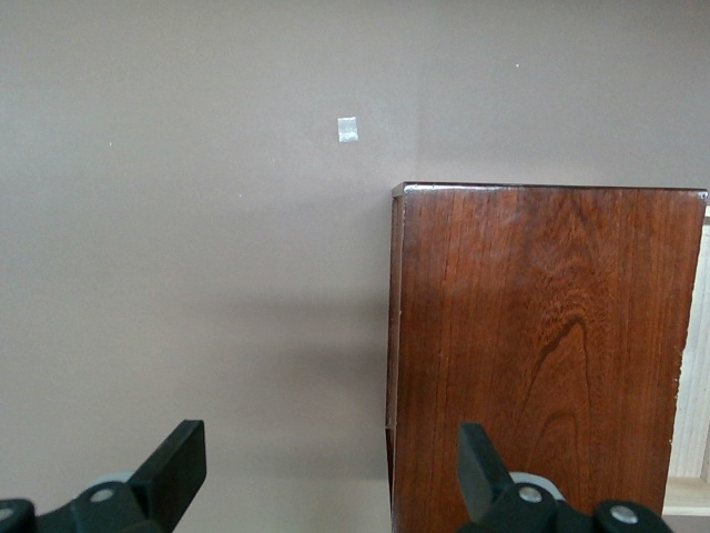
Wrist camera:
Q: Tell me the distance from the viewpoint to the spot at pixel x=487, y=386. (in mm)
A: It's about 386 millimeters away.
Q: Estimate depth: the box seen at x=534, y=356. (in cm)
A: The depth is 38.2 centimeters.
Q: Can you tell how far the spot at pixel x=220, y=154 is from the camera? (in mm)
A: Roughly 561 millimeters from the viewpoint.
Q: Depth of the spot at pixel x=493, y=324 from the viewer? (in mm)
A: Close to 378 millimeters.
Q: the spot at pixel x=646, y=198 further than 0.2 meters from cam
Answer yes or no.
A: Yes.
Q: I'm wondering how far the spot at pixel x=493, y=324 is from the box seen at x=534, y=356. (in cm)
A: Close to 4.8 centimeters.
